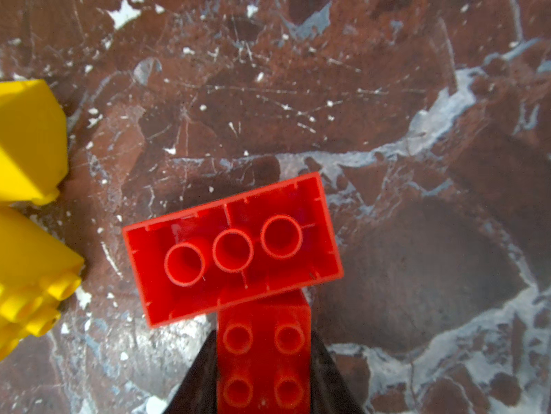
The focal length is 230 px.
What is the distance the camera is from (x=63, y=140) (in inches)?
3.48

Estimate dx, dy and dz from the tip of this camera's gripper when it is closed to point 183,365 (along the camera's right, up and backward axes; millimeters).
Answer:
(-32, -12, -2)

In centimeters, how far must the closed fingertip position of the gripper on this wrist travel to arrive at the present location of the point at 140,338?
5.0

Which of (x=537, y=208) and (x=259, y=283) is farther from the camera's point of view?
(x=537, y=208)

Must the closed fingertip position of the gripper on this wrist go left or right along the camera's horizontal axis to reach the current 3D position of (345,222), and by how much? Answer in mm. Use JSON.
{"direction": "right", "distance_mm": 36}

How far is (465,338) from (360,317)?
0.144 feet

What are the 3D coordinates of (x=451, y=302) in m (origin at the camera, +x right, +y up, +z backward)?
(0.072, -0.037, -0.101)

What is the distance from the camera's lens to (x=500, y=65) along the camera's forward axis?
99mm

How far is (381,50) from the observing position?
0.316 feet

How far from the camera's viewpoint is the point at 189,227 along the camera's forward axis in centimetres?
8.6

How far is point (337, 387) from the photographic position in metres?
0.06

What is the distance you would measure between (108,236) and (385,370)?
0.13 m

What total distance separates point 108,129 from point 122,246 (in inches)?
1.79

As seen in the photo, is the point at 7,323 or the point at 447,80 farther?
the point at 447,80

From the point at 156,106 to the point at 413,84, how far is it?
0.341 ft

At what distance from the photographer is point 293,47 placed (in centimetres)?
9.4

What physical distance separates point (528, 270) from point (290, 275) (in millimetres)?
100

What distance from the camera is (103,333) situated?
0.308 ft

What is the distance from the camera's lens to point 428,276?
0.328 ft

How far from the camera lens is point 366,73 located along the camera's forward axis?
0.10m

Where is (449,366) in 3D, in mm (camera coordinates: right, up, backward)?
(72, -62, -102)

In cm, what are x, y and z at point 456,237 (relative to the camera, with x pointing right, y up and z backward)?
(7.3, -1.2, -10.0)

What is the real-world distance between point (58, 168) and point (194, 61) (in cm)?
6.6

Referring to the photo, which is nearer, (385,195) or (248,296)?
(248,296)

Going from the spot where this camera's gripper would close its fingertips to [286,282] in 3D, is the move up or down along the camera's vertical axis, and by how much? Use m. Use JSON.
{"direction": "up", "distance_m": 0.028}
